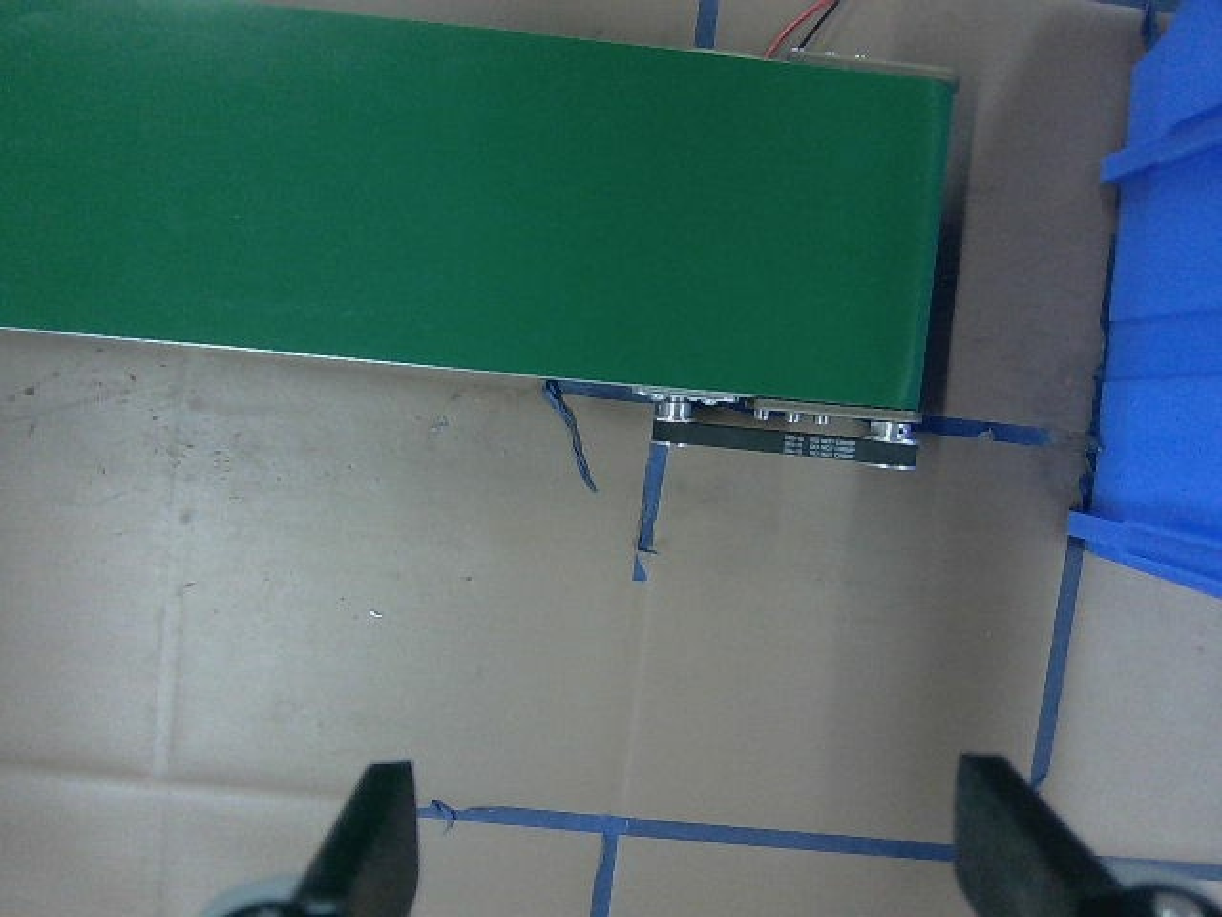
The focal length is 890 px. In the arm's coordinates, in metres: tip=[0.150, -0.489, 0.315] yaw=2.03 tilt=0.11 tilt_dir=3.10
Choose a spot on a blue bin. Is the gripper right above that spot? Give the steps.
Blue bin: pixel (1152, 520)
Going straight down, the gripper lands at: (608, 557)
Gap right in the picture ≈ 0.261 m
Gap up in the picture ≈ 0.017 m
Picture right, in the arm's axes = (cos(yaw), sin(yaw)) = (cos(2.03), sin(2.03)) = (-0.443, 0.896)
Picture up, in the arm's axes = (-sin(yaw), cos(yaw)) = (-0.896, -0.443)
Move = gap right * picture right + gap up * picture up = 0.261 * (-0.443, 0.896) + 0.017 * (-0.896, -0.443) = (-0.131, 0.226) m
New position = tip + move = (0.150, -0.489) + (-0.131, 0.226) = (0.019, -0.263) m
Distance to move = sqrt((-0.131)^2 + 0.226^2) = 0.261 m
Lined up (within 0.02 m)? 0.261 >= 0.02, so no
